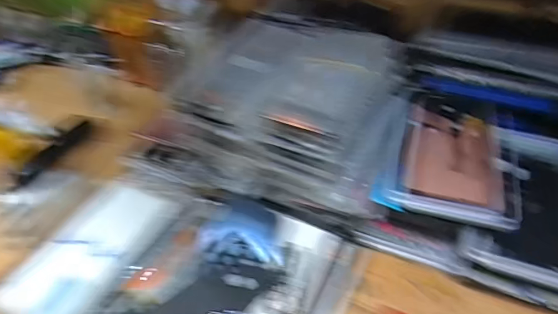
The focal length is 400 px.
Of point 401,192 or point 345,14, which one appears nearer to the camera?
point 401,192

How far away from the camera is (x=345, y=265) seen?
1.270 feet

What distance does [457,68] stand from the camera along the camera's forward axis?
1.471ft

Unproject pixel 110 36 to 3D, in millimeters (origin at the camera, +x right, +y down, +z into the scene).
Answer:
(-269, -193, 648)

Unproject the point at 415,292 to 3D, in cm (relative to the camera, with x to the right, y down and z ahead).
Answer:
(13.0, 12.8, 38.4)

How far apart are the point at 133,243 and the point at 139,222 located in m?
0.025

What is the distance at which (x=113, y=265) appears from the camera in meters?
0.396

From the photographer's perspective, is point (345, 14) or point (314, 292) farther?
point (345, 14)

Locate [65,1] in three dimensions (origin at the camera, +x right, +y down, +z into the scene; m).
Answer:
(-0.148, -0.107, 0.280)

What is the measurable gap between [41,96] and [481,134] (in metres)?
0.697

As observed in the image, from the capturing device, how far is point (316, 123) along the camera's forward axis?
0.353m

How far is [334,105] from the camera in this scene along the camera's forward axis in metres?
0.365

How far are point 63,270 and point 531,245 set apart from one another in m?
0.448

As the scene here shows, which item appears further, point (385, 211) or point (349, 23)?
point (349, 23)

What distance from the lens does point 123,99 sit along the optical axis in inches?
23.47

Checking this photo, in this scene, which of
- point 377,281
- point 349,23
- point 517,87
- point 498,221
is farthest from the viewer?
point 349,23

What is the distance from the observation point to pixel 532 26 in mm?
429

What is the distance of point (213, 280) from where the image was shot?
353 millimetres

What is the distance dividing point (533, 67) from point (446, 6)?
129 millimetres

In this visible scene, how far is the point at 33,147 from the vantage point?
0.518 m

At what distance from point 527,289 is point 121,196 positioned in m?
0.415

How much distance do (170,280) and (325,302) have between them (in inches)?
5.60

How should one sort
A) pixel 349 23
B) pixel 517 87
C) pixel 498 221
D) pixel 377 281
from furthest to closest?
pixel 349 23, pixel 517 87, pixel 377 281, pixel 498 221
